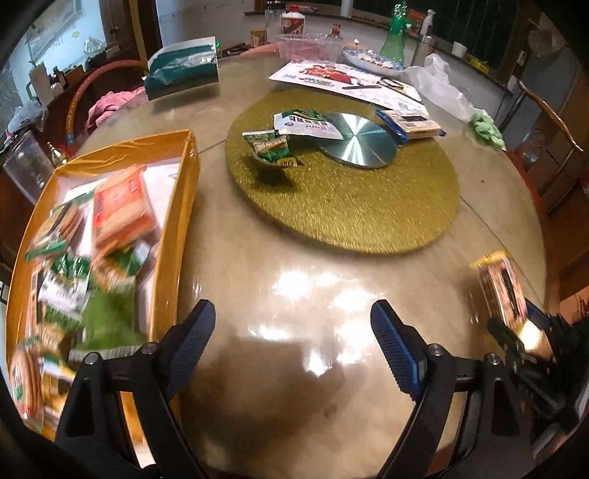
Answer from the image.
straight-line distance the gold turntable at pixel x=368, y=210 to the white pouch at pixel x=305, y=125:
112 millimetres
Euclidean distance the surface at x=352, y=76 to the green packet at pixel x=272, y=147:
348 millimetres
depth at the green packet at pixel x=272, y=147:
197 millimetres
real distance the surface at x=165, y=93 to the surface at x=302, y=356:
455 millimetres
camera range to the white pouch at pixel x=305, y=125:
221 millimetres
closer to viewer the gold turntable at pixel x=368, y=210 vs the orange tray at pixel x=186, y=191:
the orange tray
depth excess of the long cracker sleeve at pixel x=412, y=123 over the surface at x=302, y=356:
96 millimetres
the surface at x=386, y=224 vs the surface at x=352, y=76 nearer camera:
the surface at x=386, y=224
